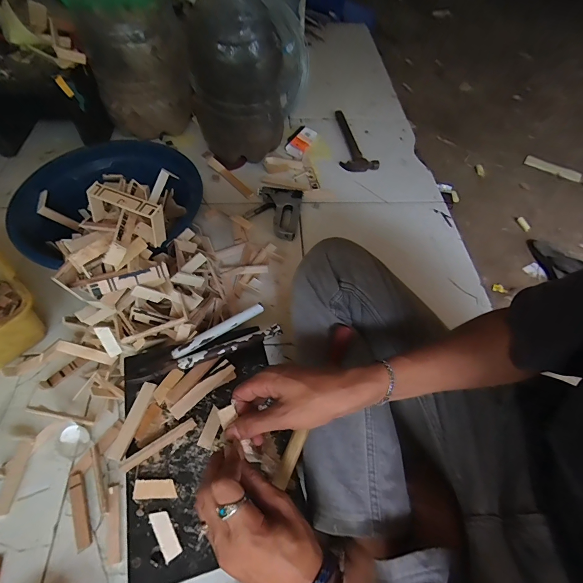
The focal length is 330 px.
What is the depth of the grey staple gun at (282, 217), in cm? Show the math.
Opposite edges: (245, 214), (299, 223)
True size across the line of sight ~ 13.5 cm
Size in pixels = sqrt((299 - 245)**2 + (223 - 214)**2) = 55 px
Distance = focal length * true size / size in pixels = 330 * 13.5 / 55 = 81.0 cm
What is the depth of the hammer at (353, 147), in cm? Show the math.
Opposite edges: (334, 111), (377, 169)
True size across the line of sight ~ 22.2 cm
Size in pixels = sqrt((377 - 334)**2 + (169 - 111)**2) = 72 px
Distance = focal length * true size / size in pixels = 330 * 22.2 / 72 = 101.8 cm
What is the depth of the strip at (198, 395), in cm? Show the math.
Opposite edges: (170, 415), (234, 367)
True size across the line of sight ~ 11.0 cm
Size in pixels = sqrt((234 - 170)**2 + (415 - 367)**2) = 80 px
Distance = focal length * true size / size in pixels = 330 * 11.0 / 80 = 45.4 cm
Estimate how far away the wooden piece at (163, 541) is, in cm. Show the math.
Opposite edges: (155, 512), (174, 559)
True size across the line of sight ~ 5.7 cm
Size in pixels = sqrt((174 - 155)**2 + (559 - 512)**2) = 51 px
Distance = focal length * true size / size in pixels = 330 * 5.7 / 51 = 36.9 cm
